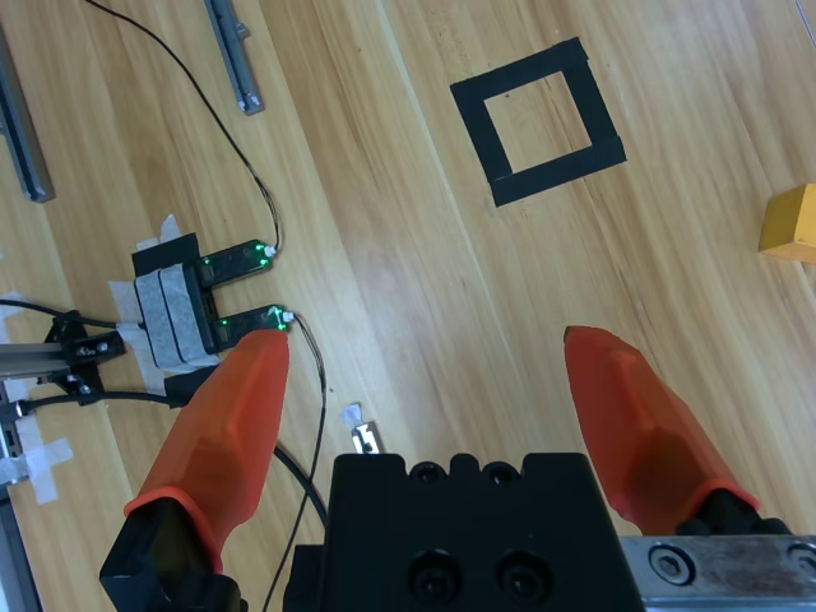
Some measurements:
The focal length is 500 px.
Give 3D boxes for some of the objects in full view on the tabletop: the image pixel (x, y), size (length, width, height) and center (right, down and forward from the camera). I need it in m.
1. black electronic device: [175, 284], [0.110, 0.102, 0.020], [-0.152, -0.014, 0.383] m

